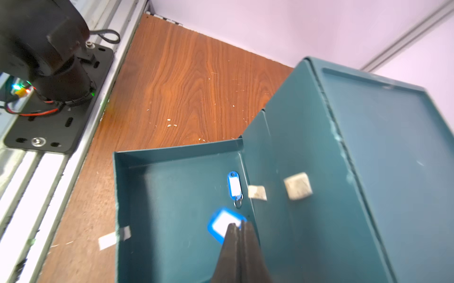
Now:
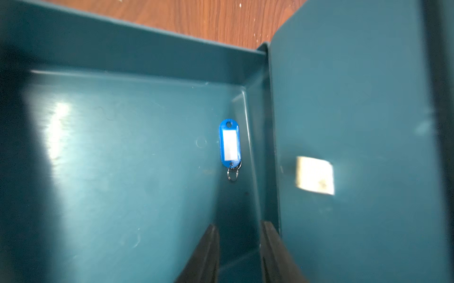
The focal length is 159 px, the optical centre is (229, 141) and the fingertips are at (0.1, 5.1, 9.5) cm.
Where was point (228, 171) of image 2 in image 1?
[234, 202]
